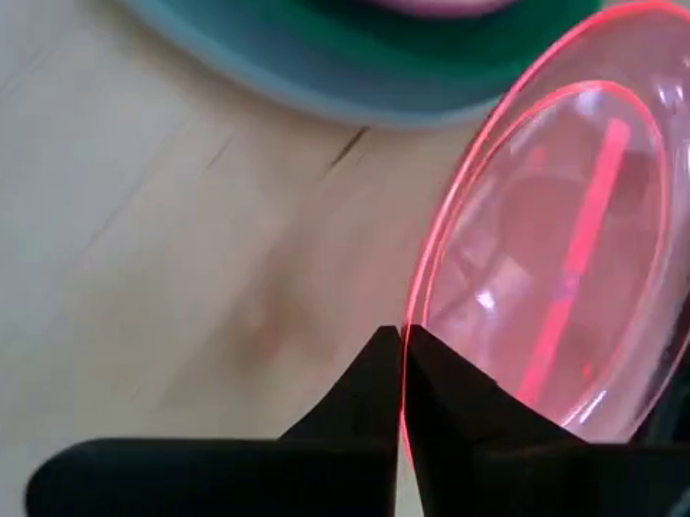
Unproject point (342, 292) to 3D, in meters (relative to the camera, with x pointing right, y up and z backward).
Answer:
(-0.001, -0.014, -0.190)

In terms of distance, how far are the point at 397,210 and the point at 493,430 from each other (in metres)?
0.150

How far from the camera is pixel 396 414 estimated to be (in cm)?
6.5

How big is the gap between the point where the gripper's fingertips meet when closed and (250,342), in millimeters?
80

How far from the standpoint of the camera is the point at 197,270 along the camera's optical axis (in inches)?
6.48

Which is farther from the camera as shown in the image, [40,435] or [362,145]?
[362,145]

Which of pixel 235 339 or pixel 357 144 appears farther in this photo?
pixel 357 144

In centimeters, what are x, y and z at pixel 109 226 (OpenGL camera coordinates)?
(-7.7, 1.1, -15.3)

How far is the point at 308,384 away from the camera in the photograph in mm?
183

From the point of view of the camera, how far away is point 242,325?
0.563ft

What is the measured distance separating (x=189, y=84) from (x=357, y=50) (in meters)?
0.063

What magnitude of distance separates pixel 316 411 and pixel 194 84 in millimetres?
139

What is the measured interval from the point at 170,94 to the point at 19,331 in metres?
0.090

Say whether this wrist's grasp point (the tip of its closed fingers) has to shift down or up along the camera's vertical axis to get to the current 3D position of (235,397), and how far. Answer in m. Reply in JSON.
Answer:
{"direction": "down", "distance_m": 0.030}

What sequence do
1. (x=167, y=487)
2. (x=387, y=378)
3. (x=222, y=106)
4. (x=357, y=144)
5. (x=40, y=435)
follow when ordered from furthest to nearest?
(x=357, y=144), (x=222, y=106), (x=40, y=435), (x=387, y=378), (x=167, y=487)

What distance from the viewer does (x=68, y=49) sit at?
14.9 cm

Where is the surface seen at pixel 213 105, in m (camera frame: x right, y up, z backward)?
(-0.047, 0.055, -0.169)

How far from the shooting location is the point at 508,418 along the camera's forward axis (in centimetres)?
6.3

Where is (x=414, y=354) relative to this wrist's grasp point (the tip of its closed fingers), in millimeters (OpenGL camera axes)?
(1, 2, 22)

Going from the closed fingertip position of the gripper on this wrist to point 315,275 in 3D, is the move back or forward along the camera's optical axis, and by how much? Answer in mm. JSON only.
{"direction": "forward", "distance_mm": 76}

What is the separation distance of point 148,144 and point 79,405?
8.8cm

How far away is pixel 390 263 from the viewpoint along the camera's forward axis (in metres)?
0.200

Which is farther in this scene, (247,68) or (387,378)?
(247,68)

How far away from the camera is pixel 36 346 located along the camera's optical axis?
0.143m

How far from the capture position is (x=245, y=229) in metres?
0.173

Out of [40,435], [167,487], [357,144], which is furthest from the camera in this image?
[357,144]
